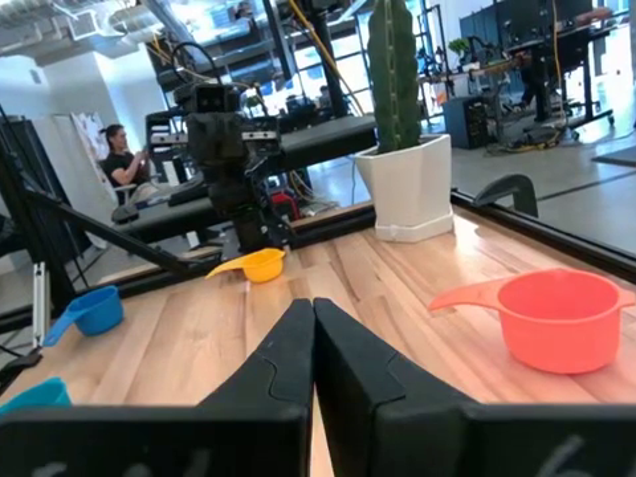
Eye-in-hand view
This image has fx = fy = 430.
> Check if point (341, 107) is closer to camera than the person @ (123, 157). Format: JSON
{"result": true}
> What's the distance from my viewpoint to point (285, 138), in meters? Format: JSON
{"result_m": 1.281}
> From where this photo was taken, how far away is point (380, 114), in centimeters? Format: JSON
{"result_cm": 67.7}
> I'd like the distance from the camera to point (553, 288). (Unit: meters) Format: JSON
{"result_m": 0.391}
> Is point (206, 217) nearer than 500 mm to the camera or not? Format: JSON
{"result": false}
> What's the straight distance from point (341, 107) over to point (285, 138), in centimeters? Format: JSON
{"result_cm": 32.5}
